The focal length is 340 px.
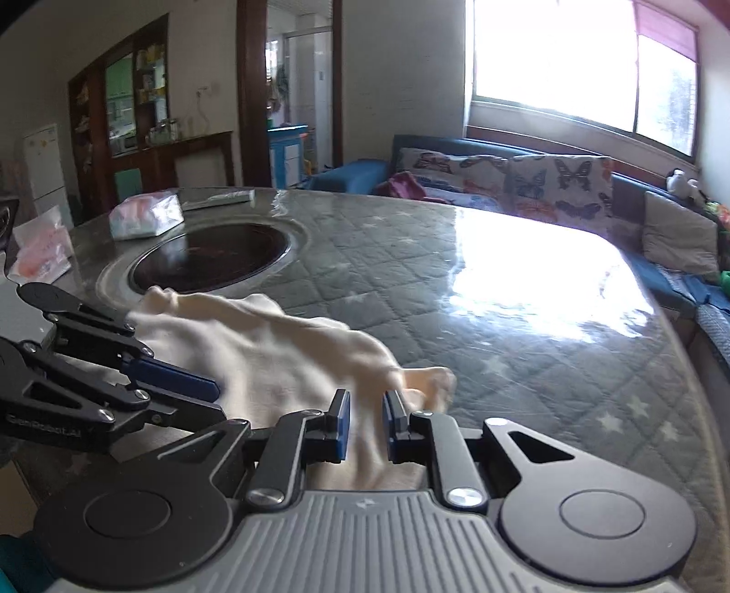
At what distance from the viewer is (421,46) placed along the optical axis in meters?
1.522

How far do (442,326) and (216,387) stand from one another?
0.185 meters

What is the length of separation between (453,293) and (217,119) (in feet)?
8.929

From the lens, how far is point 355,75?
1737 millimetres

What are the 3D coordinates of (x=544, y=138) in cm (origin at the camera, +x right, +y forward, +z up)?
(121.9, 183.0, 119.8)

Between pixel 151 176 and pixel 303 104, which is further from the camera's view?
pixel 303 104

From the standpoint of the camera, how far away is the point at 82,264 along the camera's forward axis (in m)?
0.417

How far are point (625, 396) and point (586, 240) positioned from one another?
385 millimetres

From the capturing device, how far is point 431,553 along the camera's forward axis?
39 millimetres

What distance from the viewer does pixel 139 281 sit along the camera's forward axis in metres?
0.366

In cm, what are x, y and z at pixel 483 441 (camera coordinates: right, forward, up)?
(3.4, 8.9, -3.7)

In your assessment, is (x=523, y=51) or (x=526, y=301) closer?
(x=526, y=301)

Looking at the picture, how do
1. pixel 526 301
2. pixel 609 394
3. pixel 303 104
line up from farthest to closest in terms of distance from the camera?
pixel 303 104 → pixel 526 301 → pixel 609 394

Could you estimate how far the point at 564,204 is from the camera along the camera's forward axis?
1.483m

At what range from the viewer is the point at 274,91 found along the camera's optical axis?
3.111 m

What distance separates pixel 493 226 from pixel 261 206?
42.2 cm

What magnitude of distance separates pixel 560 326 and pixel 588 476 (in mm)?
265

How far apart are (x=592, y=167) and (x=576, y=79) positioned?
3.872 ft

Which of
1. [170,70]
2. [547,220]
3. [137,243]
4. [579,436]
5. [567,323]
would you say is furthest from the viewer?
[170,70]

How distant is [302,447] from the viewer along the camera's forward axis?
0.284 feet

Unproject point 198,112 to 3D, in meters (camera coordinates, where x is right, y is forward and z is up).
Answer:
(-1.379, 2.179, 1.680)

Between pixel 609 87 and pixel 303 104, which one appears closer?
pixel 609 87

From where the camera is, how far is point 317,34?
3.152 m
